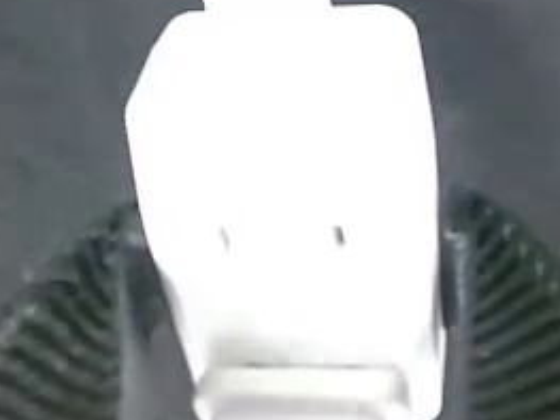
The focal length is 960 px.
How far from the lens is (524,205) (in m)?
0.149

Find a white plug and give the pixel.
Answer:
[284,128]

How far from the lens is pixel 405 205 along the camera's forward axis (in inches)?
4.30

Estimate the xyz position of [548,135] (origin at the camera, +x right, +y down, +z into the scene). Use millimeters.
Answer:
(40, -11, 141)

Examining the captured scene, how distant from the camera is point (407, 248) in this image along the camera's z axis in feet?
0.367

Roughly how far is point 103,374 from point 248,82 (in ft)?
0.110

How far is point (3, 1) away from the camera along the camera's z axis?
13.7 cm

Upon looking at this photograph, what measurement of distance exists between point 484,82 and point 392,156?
0.122 ft

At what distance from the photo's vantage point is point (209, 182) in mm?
110

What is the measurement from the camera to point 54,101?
5.72 inches

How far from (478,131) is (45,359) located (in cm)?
7.1

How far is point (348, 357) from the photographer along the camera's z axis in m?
0.120

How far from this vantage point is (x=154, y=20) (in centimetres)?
13.6

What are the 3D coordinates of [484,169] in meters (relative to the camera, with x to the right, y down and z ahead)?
(0.031, -0.006, 0.146)
